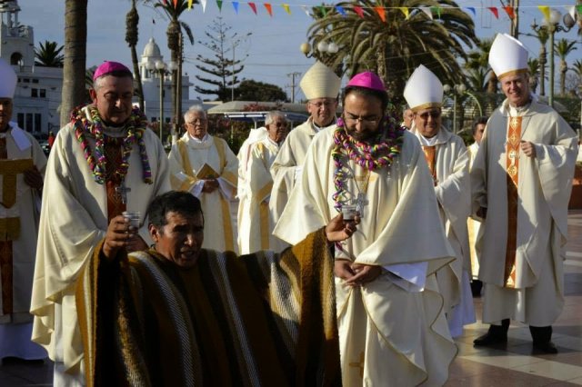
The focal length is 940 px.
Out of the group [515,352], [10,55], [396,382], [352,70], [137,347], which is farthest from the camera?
[10,55]

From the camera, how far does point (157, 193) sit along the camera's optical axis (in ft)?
18.3

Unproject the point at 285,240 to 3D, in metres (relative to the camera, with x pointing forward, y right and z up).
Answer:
(5.23, -0.03, -0.26)

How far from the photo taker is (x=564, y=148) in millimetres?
7395

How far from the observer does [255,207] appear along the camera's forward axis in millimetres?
10086

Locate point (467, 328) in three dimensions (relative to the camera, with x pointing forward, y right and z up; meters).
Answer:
(8.39, 1.57, -1.20)

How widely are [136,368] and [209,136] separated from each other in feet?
22.1

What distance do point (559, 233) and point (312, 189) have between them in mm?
3053

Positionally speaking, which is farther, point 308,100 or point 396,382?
point 308,100

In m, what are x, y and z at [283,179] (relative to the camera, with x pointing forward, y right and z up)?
(7.95, -0.07, 0.12)

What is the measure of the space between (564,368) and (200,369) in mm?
3963

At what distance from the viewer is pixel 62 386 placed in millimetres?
5164

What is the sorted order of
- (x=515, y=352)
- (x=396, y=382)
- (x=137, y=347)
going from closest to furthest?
1. (x=137, y=347)
2. (x=396, y=382)
3. (x=515, y=352)

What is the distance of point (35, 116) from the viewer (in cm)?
7062

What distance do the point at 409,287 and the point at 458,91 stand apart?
96.9 feet

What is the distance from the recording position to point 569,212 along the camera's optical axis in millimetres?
21375

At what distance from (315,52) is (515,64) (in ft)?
87.6

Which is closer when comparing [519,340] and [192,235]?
[192,235]

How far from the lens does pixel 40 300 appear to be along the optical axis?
17.9ft

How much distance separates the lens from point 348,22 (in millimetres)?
31219

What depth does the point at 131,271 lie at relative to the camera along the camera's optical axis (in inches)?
139

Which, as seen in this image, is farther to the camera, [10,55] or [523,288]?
[10,55]

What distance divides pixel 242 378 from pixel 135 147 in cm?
220
